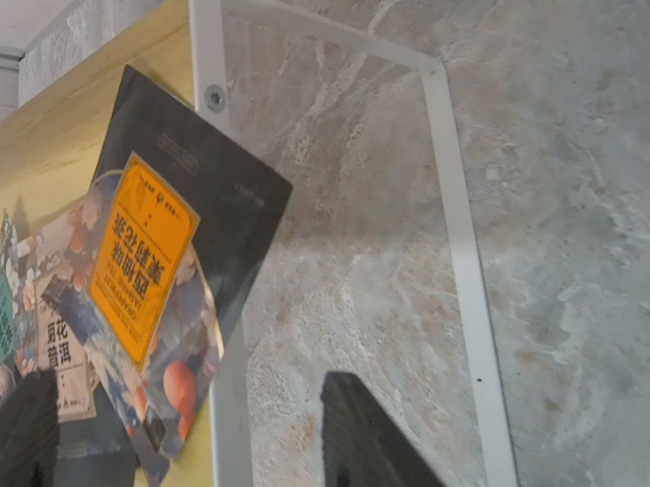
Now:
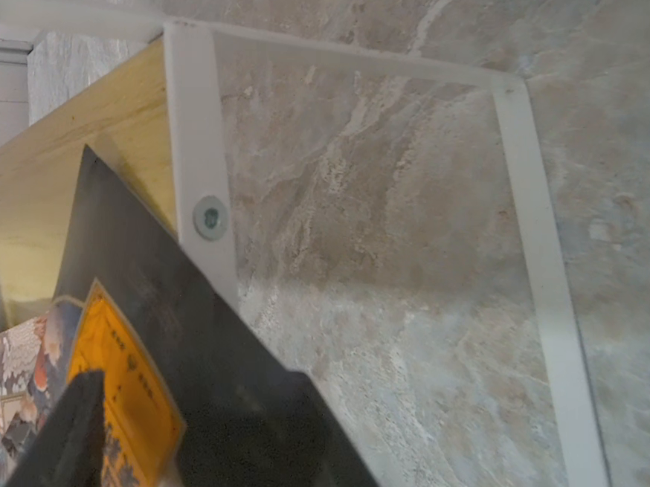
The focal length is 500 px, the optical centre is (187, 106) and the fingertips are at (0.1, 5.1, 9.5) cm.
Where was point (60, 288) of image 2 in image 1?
[100, 170]
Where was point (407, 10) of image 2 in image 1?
[360, 13]
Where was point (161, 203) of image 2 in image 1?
[182, 91]
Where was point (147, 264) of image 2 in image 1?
[173, 131]
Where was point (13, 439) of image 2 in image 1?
[51, 294]
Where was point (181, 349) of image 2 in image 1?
[197, 176]
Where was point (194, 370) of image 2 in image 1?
[207, 184]
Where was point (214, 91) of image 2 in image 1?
[220, 21]
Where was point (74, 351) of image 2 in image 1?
[113, 205]
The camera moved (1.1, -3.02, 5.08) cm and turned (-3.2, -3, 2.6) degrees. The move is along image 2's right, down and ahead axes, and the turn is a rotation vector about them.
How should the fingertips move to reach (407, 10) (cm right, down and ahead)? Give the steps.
In image 1: (360, 13)
Lens distortion: small
With the camera's turn undone = (360, 13) rotated by (3.2, 3, -2.6) degrees = (387, -27)
Disparity in y = -27 − 10 = -37 px
Pixels from centre = -27 − 106 = -133 px
Depth = (focal length × move down − pixels from centre × move ahead) ÷ disparity = (500 × (-3.02) − (-133) × 5.08) ÷ (-37) = (-1510 − (-675.64)) ÷ (-37) = -834.36 ÷ (-37) = 22.6 cm
Right of the camera ≈ 9.9 cm
Down from the camera ≈ -4.0 cm
From the fingertips = (right, down, depth) − fingertips = (9.9, -4.0, 22.6) − (0.1, 5.1, 9.5) = (9.8, -9.1, 13.1) cm
Between the fingers? no
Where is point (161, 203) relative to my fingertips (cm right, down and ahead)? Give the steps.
In image 1: (182, 91)
Lens distortion: small
With the camera's turn undone = (182, 91) rotated by (3.2, 3, -2.6) degrees = (207, 63)
Disparity in y = 63 − 203 = -140 px
Pixels from centre = 63 − 106 = -43 px
Depth = (focal length × move down − pixels from centre × move ahead) ÷ disparity = (500 × (-3.02) − (-43) × 5.08) ÷ (-140) = (-1510 − (-218.44)) ÷ (-140) = -1291.56 ÷ (-140) = 9.2 cm
Right of the camera = (x − centre x) × depth ÷ focal length = (161 − 187) × 9.2 ÷ 500 = -0.5 cm
Down from the camera = (y − centre y) × depth ÷ focal length = (203 − 106) × 9.2 ÷ 500 = 1.8 cm
From the fingertips = (right, down, depth) − fingertips = (-0.5, 1.8, 9.2) − (0.1, 5.1, 9.5) = (-0.6, -3.3, -0.3) cm
Between the fingers? no
